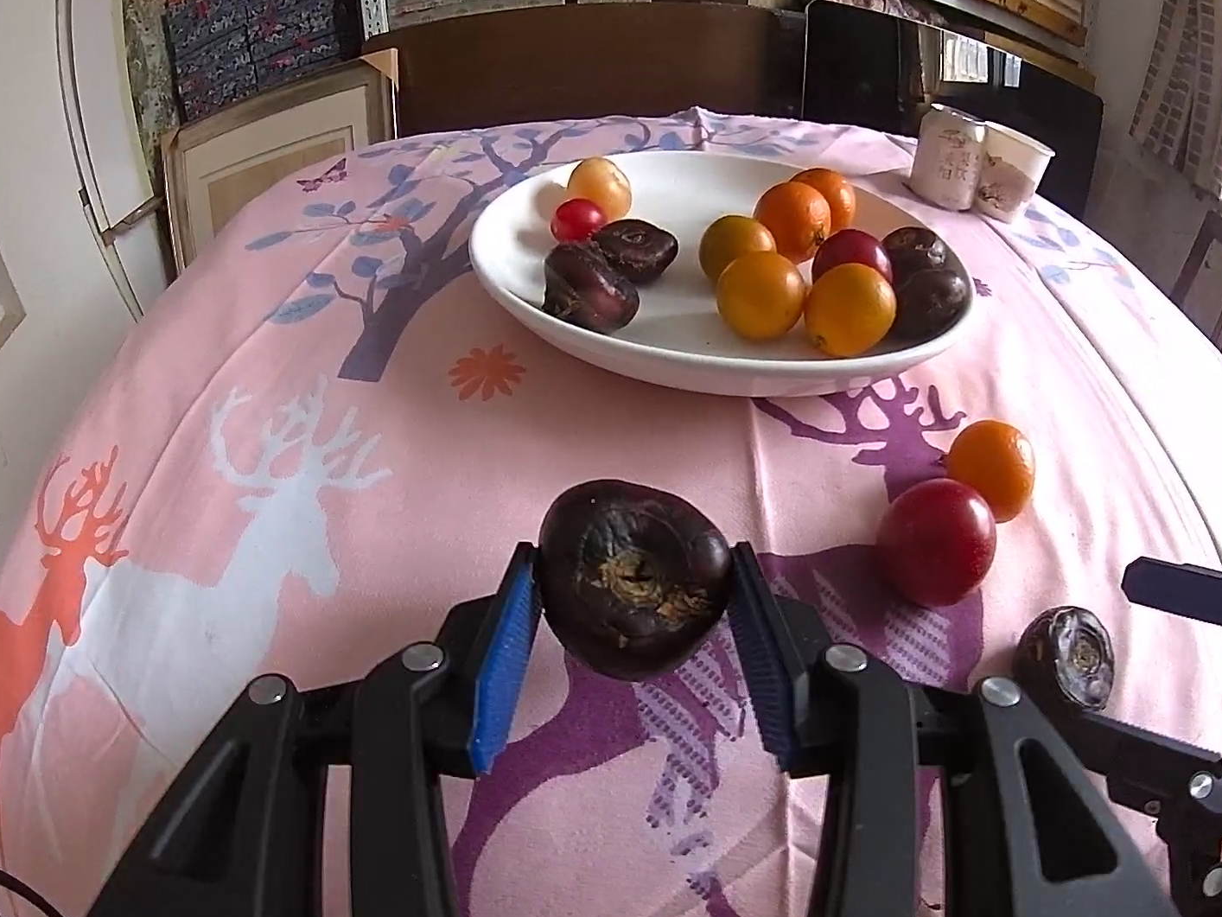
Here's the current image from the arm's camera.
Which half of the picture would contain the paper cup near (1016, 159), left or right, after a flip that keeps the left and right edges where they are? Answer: right
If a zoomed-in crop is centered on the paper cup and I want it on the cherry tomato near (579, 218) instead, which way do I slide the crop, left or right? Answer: left
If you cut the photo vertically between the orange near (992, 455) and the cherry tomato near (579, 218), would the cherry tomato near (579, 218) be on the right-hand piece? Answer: no
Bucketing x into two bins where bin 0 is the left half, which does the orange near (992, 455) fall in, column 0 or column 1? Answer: column 1
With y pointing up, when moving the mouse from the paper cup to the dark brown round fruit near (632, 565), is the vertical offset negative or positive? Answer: negative
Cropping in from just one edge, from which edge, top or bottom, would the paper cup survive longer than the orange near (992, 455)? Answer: bottom
